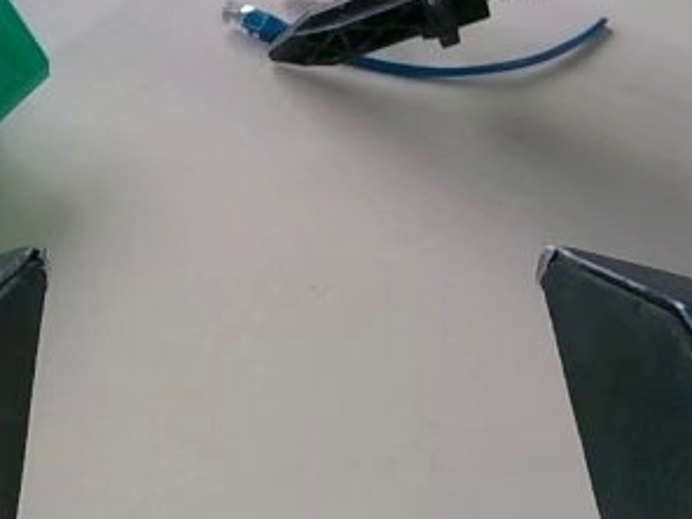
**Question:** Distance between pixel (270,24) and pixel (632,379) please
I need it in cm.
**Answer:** 37.5cm

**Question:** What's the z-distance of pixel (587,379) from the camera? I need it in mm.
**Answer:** 101mm

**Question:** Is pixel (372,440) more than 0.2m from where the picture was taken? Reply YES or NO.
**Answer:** YES

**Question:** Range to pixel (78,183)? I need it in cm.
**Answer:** 34.5cm

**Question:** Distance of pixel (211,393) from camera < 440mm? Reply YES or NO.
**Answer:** YES

